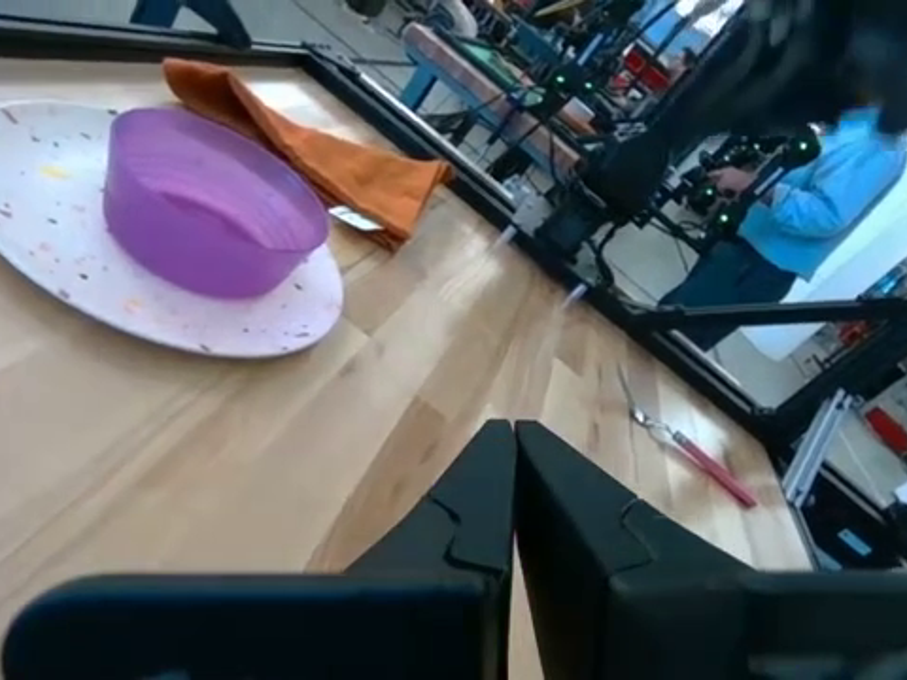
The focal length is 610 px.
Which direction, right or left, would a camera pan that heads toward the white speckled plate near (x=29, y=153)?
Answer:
left
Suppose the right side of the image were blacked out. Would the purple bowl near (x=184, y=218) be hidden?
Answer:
no
